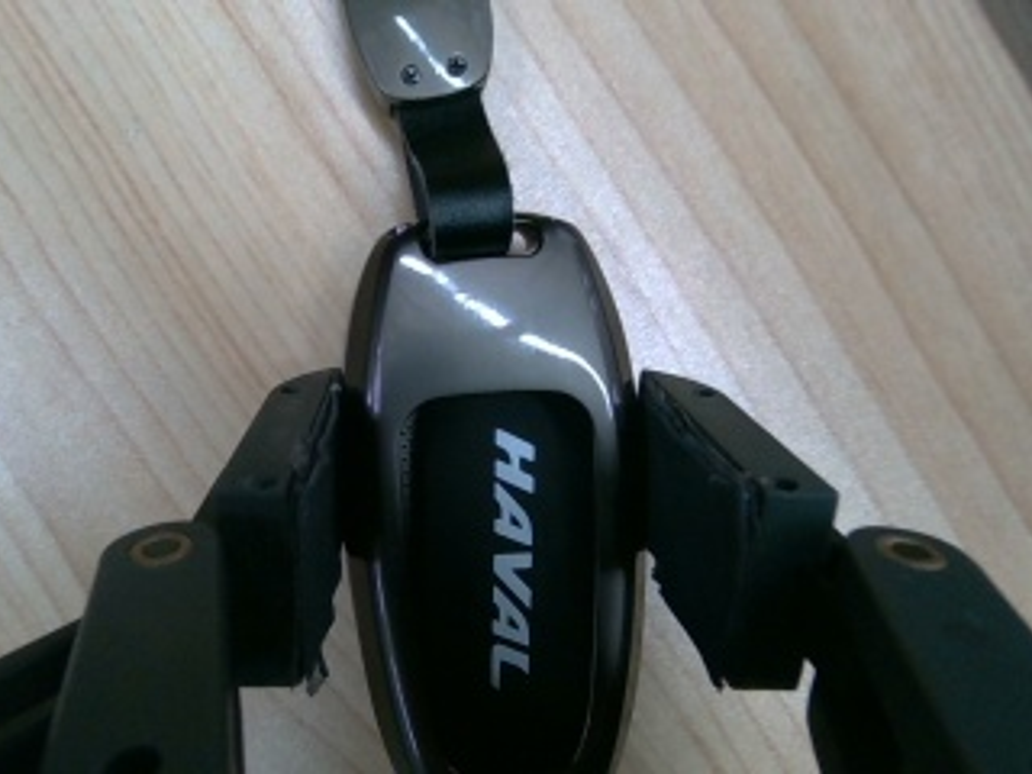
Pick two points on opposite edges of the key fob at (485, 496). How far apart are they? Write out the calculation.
Physical size ≈ 3.1 cm
Edges: (357, 501), (621, 491)
Size in pixels = √((621 - 357)² + (501 - 491)²) = 264 px
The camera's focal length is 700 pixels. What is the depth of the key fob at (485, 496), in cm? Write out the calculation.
Distance from the camera = focal length × physical size / size in pixels = 700 × 3.1 / 264 = 8.2 cm
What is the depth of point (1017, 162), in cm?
11.2
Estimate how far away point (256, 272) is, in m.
0.109
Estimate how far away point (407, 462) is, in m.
0.081
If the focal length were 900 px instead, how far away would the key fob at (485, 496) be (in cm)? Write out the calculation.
Distance from the camera = focal length × physical size / size in pixels = 900 × 3.1 / 264 = 10.6 cm
